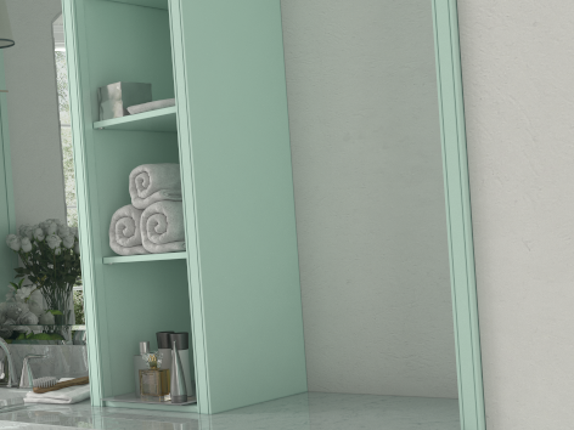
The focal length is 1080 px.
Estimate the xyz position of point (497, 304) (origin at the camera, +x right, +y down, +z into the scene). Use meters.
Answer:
(0.46, 0.20, 2.43)

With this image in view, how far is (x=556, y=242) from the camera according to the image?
234 centimetres

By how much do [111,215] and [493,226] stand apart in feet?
4.35

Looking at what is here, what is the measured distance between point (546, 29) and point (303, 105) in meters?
1.05

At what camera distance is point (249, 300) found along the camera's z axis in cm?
310

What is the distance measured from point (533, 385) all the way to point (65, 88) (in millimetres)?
2228

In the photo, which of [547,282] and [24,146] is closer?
[547,282]

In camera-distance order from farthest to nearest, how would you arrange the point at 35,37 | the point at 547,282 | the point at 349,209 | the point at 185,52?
the point at 35,37, the point at 349,209, the point at 185,52, the point at 547,282

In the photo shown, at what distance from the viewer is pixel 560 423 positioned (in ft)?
7.69

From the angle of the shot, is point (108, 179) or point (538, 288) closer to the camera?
point (538, 288)

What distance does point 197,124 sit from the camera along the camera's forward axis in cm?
298

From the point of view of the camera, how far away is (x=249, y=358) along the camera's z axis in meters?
3.08

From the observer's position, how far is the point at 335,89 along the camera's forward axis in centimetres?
320

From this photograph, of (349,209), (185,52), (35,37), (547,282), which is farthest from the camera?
(35,37)

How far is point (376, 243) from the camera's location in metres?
3.12

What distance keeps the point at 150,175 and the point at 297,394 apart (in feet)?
2.60

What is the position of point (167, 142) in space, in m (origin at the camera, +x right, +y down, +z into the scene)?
(-0.39, -0.24, 3.53)

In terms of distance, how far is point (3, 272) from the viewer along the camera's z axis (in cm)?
420

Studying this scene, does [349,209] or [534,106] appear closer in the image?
[534,106]

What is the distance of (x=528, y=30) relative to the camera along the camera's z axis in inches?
93.4

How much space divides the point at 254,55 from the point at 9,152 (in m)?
1.40

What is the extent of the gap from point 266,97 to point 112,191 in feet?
1.83

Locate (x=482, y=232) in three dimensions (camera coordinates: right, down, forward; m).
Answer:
(0.43, 0.04, 2.45)
